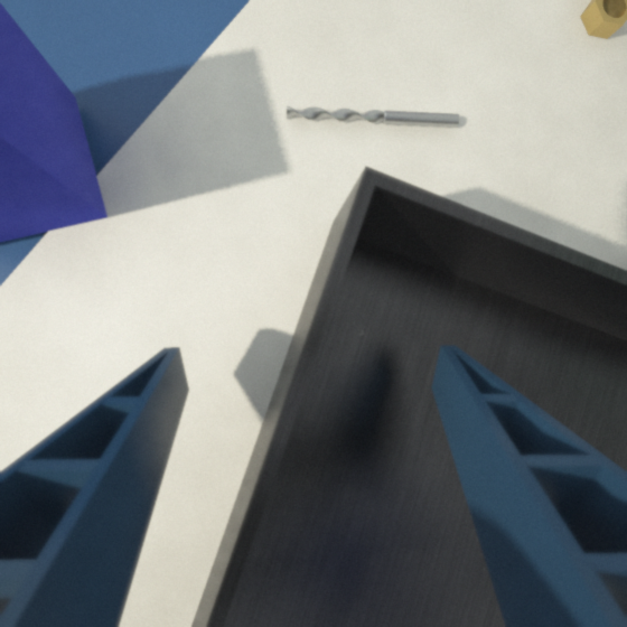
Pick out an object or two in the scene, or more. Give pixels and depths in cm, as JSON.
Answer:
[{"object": "nut", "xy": [600, 20], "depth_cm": 13.6}]

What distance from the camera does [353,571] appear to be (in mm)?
118

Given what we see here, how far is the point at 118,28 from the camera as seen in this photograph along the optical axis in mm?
125

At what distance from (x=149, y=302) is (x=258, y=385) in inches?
1.62

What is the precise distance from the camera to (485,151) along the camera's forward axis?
135 mm

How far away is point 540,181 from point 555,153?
12 mm

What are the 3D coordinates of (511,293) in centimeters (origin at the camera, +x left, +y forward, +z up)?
(-6.3, 12.7, 0.6)

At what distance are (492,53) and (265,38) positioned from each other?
78 mm

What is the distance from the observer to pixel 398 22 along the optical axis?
0.438ft

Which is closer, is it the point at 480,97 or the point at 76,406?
the point at 76,406

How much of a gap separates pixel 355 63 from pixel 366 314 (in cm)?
8.3

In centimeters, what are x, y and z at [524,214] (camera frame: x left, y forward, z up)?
(-7.2, 13.5, 3.4)

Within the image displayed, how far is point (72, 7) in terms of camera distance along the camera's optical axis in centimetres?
12.4

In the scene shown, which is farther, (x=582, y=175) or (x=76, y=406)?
(x=582, y=175)

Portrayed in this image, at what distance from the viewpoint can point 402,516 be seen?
12.1 centimetres

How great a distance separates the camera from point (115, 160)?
12.0 centimetres

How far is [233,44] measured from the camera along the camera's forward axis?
126mm
